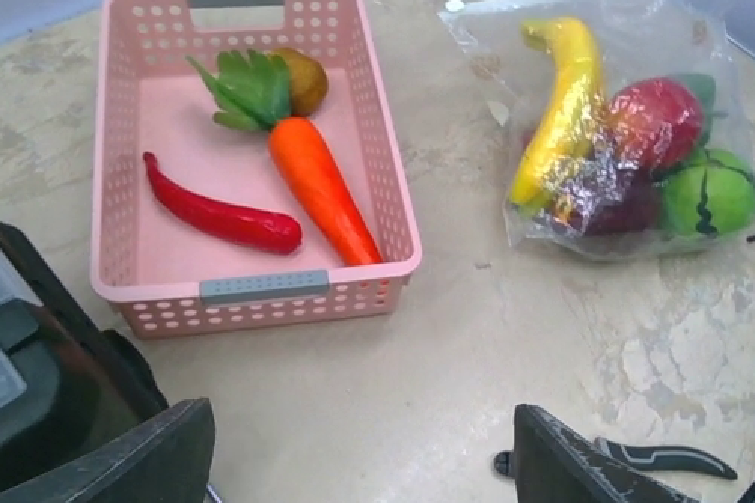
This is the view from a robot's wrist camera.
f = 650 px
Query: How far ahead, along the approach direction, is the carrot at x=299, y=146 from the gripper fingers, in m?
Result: 0.360 metres.
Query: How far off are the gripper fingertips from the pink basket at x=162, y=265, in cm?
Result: 39.4 centimetres.
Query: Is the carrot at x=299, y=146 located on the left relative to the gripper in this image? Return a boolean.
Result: True
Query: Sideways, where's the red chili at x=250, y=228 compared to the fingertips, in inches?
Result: 4.0 inches left.
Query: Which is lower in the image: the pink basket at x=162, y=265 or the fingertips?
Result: The fingertips.
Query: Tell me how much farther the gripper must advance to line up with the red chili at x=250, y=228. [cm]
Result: 29.4 centimetres.
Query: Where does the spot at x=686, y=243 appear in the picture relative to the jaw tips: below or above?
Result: Above.
